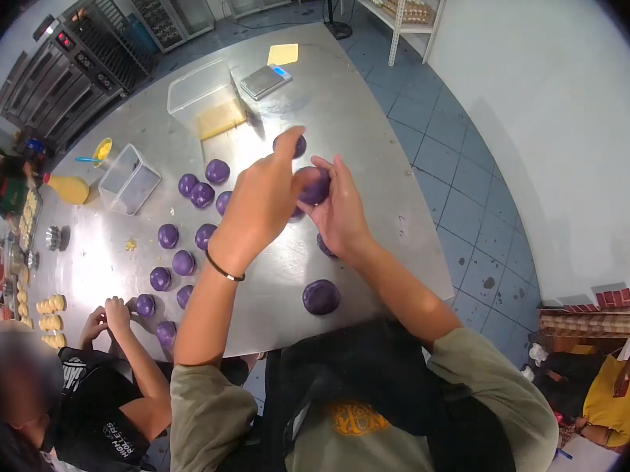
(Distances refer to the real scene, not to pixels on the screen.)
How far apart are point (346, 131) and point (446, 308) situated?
436 mm

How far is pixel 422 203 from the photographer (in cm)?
48.3

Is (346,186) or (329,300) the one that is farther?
(329,300)

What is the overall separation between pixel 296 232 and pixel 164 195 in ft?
1.255

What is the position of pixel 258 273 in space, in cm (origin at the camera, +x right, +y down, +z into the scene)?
(-12.2, 8.1, 51.3)

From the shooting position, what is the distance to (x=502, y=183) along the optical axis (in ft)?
4.654

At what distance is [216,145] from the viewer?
56.8 centimetres

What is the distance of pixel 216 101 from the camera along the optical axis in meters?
0.586

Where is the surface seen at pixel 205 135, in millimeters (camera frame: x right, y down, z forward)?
(-300, -279, 576)

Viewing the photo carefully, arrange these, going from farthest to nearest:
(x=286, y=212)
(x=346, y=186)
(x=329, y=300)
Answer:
(x=329, y=300)
(x=346, y=186)
(x=286, y=212)

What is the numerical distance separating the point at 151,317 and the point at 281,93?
2.235ft

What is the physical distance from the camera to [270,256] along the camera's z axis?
1.683ft

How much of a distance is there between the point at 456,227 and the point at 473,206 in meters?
0.237

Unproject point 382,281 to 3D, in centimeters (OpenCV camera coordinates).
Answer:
(8.3, 5.5, 28.6)

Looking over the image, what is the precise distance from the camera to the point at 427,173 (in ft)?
4.833

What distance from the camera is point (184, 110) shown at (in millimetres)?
600

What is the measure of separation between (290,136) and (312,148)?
0.312m

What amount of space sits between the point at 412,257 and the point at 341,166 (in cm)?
28.2

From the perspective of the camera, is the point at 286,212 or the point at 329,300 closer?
the point at 286,212

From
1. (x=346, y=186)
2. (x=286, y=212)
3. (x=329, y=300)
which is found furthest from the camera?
(x=329, y=300)

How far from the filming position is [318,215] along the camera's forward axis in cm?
32.9

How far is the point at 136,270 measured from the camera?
1.708 ft
